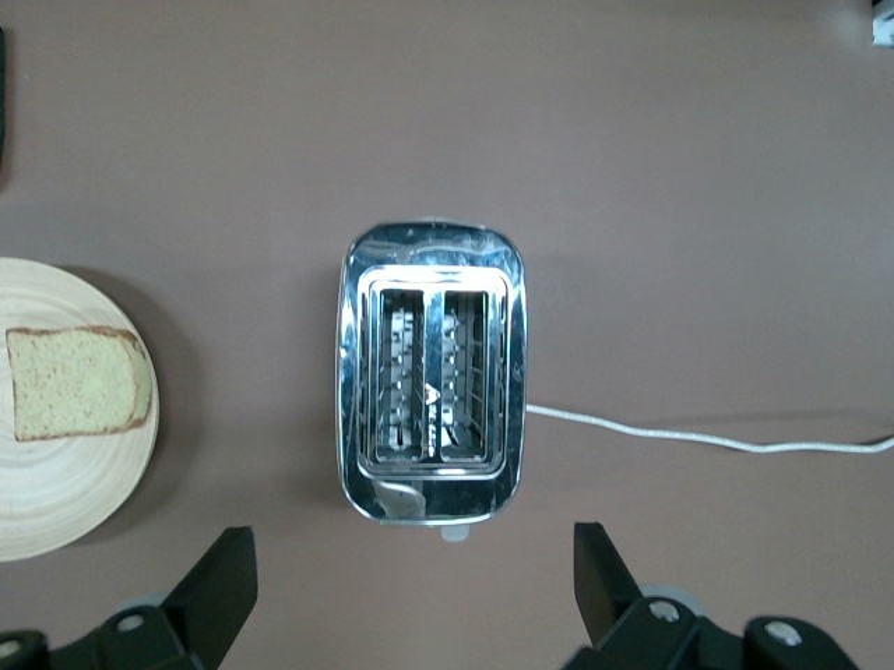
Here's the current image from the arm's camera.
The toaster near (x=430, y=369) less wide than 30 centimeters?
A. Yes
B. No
A. Yes
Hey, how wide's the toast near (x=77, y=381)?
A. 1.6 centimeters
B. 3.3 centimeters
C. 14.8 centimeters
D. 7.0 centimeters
C. 14.8 centimeters
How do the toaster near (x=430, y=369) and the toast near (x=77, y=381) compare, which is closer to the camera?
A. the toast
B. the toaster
B. the toaster
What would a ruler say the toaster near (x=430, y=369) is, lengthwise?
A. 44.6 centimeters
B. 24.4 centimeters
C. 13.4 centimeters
B. 24.4 centimeters
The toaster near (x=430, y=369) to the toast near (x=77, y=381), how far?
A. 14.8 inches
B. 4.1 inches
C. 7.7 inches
A. 14.8 inches
